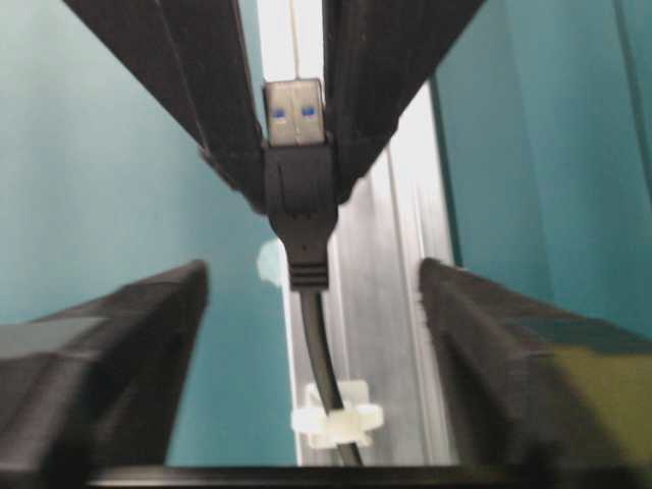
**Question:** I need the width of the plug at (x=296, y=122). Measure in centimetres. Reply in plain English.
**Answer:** The plug at (x=296, y=122) is approximately 1.3 cm in width.

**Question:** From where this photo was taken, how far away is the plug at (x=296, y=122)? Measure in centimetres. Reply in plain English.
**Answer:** The distance from the camera to the plug at (x=296, y=122) is 14.7 cm.

